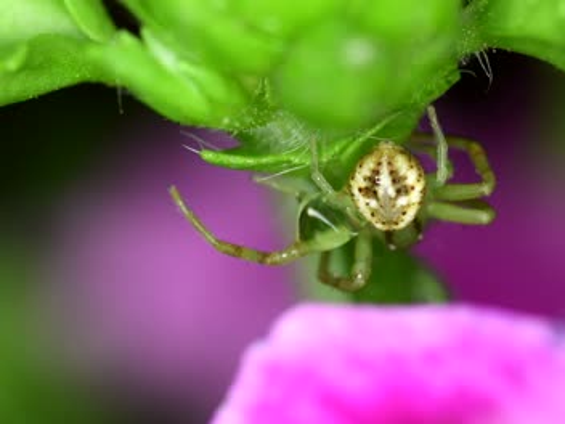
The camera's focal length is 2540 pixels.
Looking at this photo, what's the depth of the crab spider?

4.1 inches

Would the spot at pixel column 53, row 13 be farther from the viewpoint than the spot at pixel column 225, row 312? Answer yes or no.

No

Tell me how far into the scene the spot at pixel column 44, row 153 sits, measured from the camera.

4.9 inches

what is distance of the spot at pixel column 376, row 89 to the camera

3.2 inches

